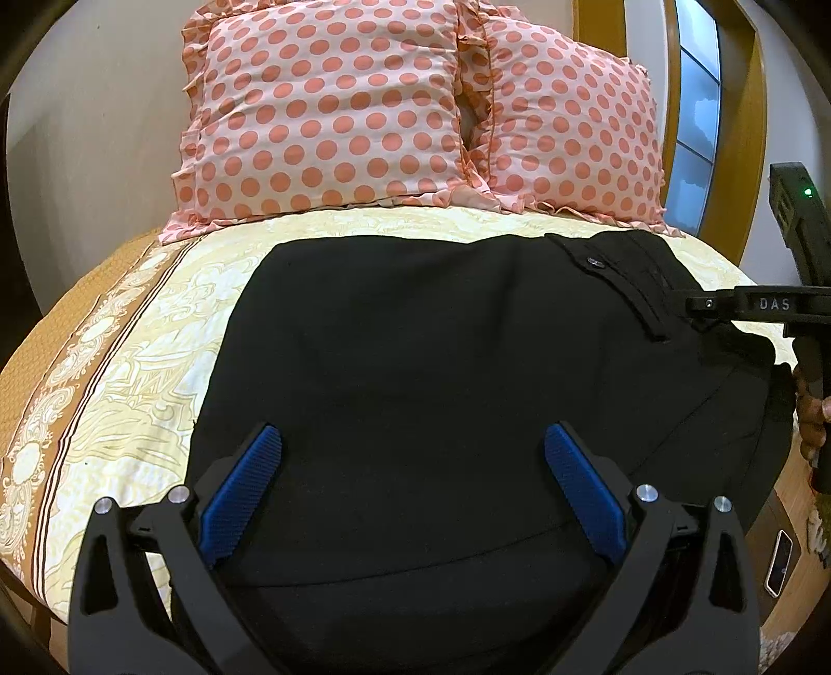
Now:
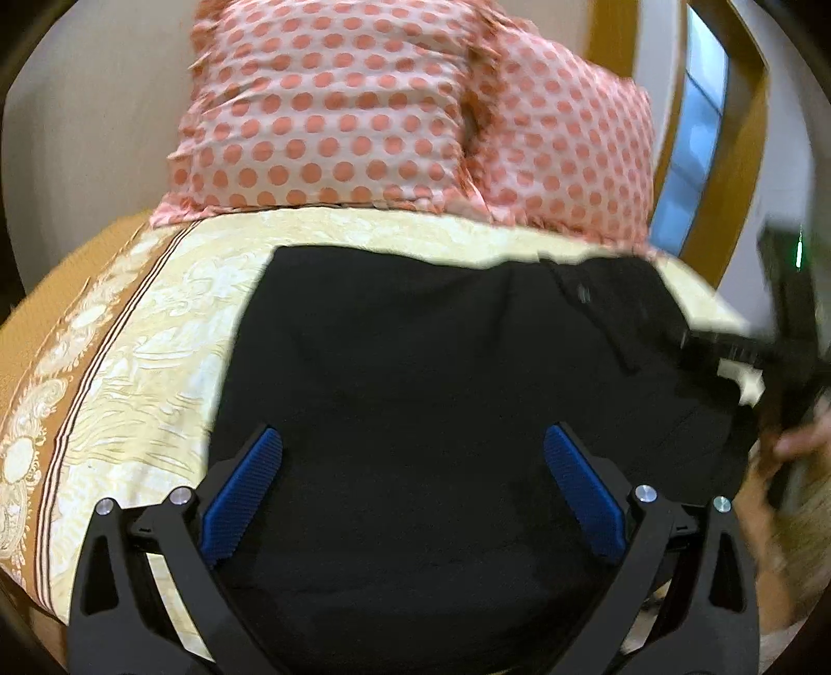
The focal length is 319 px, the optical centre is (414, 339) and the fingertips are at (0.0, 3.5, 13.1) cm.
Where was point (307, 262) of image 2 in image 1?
[303, 257]
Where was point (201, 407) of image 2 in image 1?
[193, 402]
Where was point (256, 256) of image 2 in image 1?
[258, 259]
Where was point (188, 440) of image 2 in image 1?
[179, 434]
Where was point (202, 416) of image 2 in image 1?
[195, 411]
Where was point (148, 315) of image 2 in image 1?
[152, 322]
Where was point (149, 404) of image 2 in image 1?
[146, 402]
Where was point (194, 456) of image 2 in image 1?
[182, 450]
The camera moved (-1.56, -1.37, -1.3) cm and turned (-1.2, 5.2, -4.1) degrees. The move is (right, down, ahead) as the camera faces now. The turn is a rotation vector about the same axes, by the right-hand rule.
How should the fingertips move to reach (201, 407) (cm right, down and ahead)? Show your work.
In image 1: (193, 402)
Lens distortion: too large to triangulate
Depth by eye ≈ 13.3 cm
Right of the camera ≈ -10.8 cm
Down from the camera ≈ 3.5 cm
Offset = (right, down, depth) − fingertips = (-10.8, 3.5, 13.3) − (0.0, 3.5, 13.1) = (-10.8, 0.0, 0.2) cm
Would closing now pinch that exact spot? no
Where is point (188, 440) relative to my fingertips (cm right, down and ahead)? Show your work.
In image 1: (179, 434)
Lens distortion: too large to triangulate
Depth by eye ≈ 11.7 cm
Right of the camera ≈ -10.6 cm
Down from the camera ≈ 4.7 cm
Offset = (right, down, depth) − fingertips = (-10.6, 4.7, 11.7) − (0.0, 3.5, 13.1) = (-10.6, 1.2, -1.4) cm
Would closing now pinch that exact spot? no
